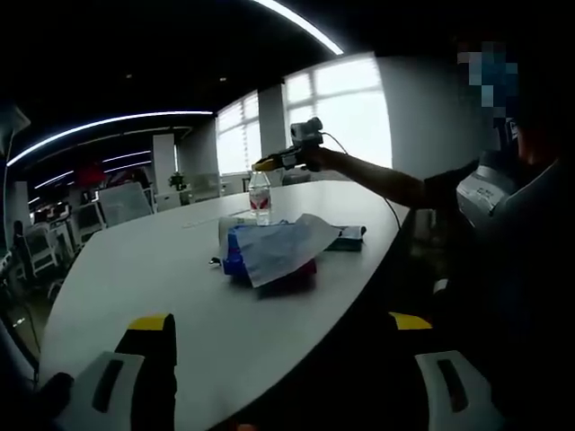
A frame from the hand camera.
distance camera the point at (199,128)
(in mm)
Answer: That's 4766 millimetres.
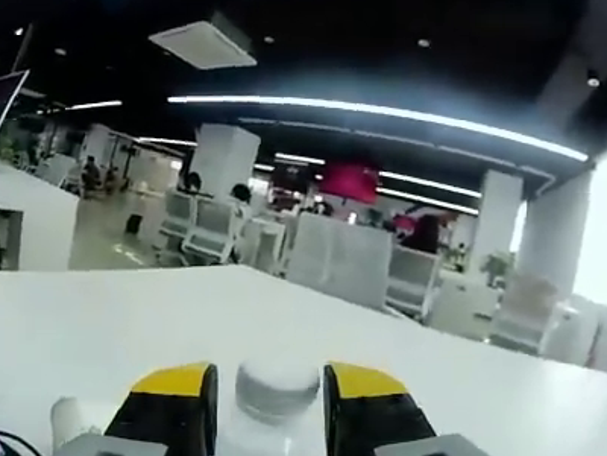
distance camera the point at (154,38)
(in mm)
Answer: That's 2753 millimetres.
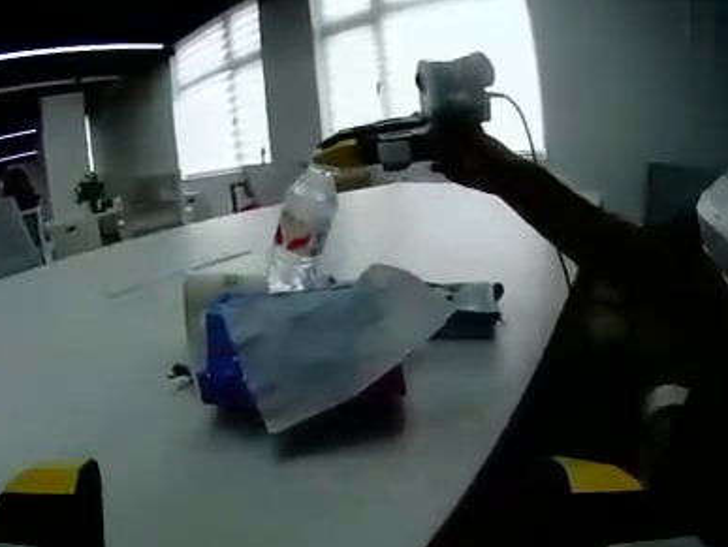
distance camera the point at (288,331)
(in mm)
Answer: That's 254 millimetres.
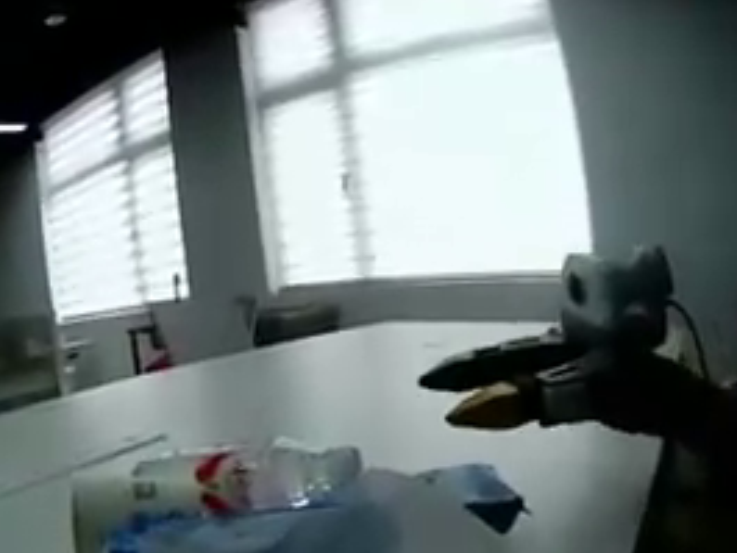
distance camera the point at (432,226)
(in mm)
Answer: That's 2855 millimetres.
